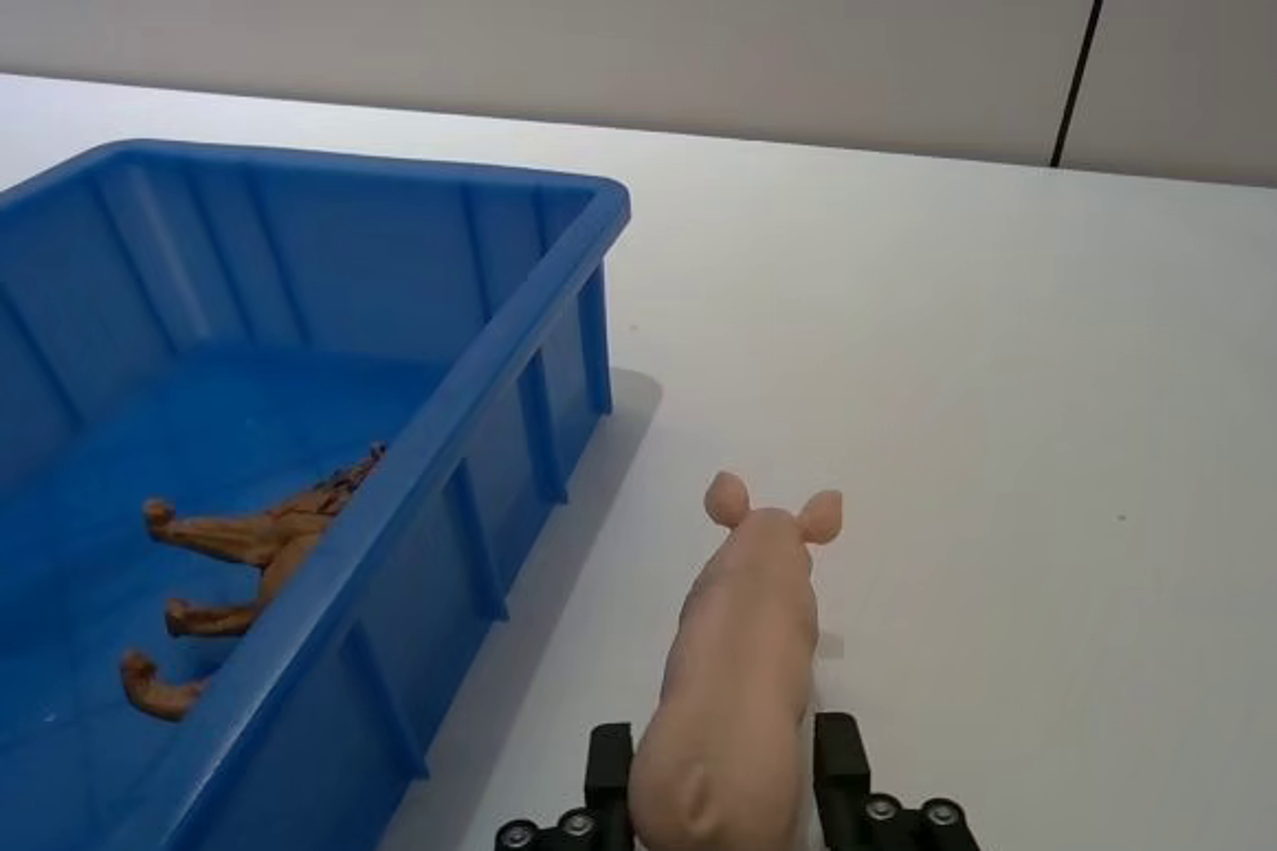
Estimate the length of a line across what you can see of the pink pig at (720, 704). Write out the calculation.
Physical size ≈ 2.7 cm
Edges: (660, 694), (807, 719)
Size in the image = √((807 − 660)² + (719 − 694)²) = 149 px
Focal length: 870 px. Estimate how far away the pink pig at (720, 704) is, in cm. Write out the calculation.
Distance from the camera = focal length × physical size / size in the image = 870 × 2.7 / 149 = 15.8 cm
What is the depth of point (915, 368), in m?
0.319
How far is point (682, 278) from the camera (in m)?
0.368
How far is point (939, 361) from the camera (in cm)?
32.2
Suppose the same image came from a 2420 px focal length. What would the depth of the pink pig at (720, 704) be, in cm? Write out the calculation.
Distance from the camera = focal length × physical size / size in the image = 2420 × 2.7 / 149 = 43.9 cm
